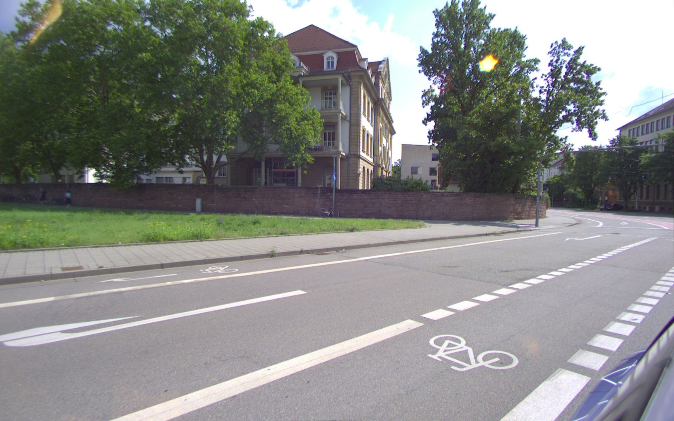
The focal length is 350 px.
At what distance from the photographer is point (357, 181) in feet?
131

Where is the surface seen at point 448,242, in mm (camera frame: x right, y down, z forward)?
(4721, 1403, 14237)

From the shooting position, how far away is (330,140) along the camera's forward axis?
37.6 metres

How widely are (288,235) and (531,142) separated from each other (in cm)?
2369

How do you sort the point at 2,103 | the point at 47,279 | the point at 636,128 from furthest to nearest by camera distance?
the point at 636,128 > the point at 2,103 > the point at 47,279

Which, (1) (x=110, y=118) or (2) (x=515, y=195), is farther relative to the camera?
(2) (x=515, y=195)

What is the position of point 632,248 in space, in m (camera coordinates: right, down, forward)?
(10.70, 1.44, 12.42)

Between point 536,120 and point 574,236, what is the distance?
62.7 feet

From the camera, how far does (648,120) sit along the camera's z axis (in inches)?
2937

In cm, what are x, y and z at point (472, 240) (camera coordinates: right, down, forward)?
(602, 141, 1501)

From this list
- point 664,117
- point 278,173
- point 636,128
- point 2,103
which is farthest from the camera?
point 636,128

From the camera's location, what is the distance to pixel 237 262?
8.81m

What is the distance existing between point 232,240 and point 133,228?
427 cm

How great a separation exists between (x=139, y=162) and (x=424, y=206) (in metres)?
26.2

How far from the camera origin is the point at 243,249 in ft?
33.4

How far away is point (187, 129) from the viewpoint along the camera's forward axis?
91.6 feet

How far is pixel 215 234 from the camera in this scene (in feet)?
40.1

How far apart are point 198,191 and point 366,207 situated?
14693 millimetres

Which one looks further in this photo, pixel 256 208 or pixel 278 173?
pixel 278 173

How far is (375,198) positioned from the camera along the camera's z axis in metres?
27.5

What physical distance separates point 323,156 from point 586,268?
3371 cm

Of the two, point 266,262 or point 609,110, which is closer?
point 266,262

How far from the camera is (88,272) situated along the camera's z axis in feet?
23.7
